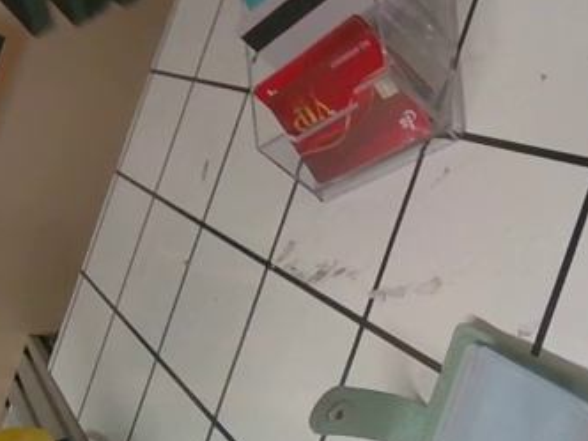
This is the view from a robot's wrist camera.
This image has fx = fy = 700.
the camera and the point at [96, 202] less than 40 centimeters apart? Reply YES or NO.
NO
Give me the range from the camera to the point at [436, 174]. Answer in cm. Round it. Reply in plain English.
Measured from the camera, the point at [436, 174] is 32 centimeters away.
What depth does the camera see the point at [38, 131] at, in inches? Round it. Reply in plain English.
From the viewpoint of this photo, the point at [38, 131] is 28 inches away.
